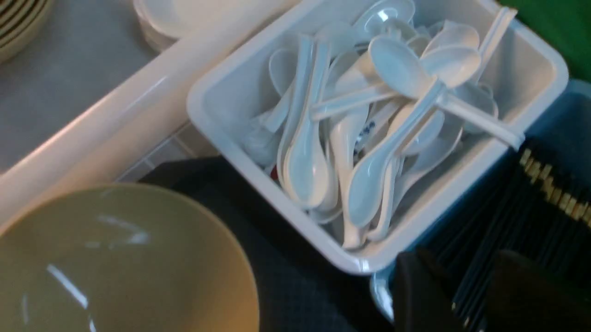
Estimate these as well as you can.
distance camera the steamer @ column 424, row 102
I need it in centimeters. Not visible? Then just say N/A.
N/A
If I'm looking through this camera, how far away is the black chopsticks @ column 517, row 216? I need it in centimeters. Not visible? Then just say N/A.
Approx. 44 centimetres
